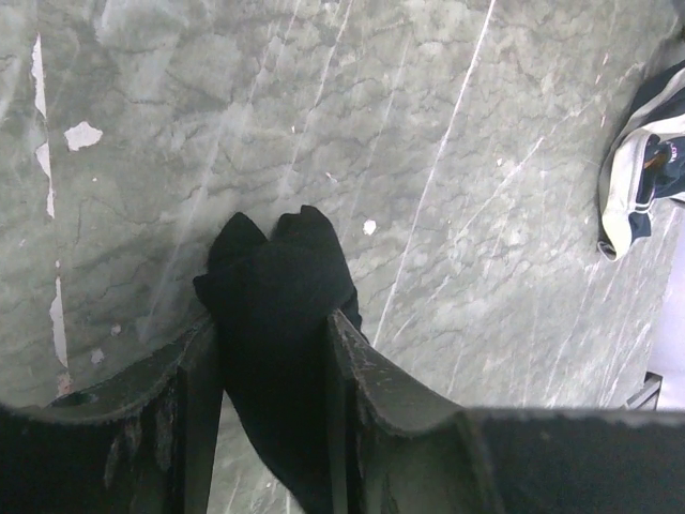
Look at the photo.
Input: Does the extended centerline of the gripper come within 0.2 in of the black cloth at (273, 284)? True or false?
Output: false
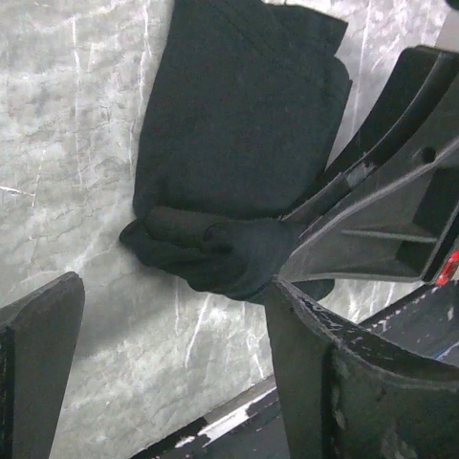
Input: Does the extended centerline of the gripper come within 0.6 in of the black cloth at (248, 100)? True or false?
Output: false
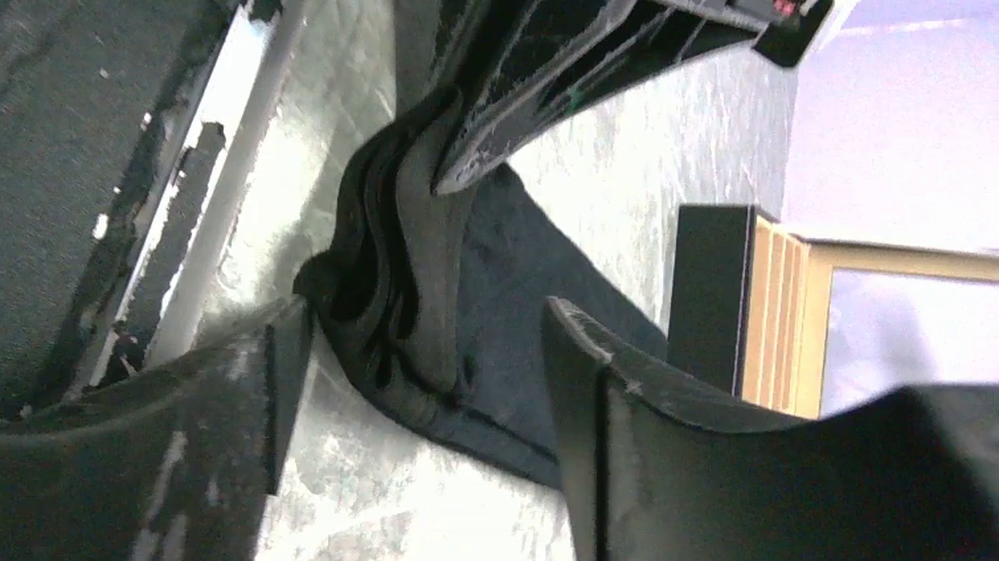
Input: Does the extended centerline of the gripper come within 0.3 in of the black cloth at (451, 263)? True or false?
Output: false
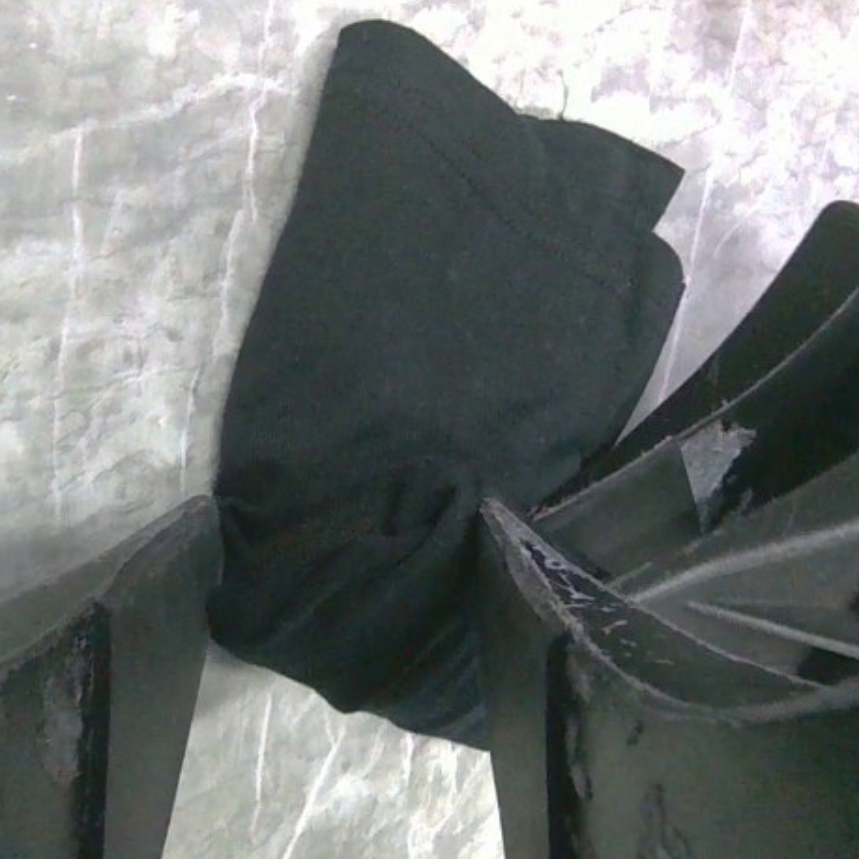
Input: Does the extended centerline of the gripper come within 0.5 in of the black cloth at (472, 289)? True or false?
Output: false
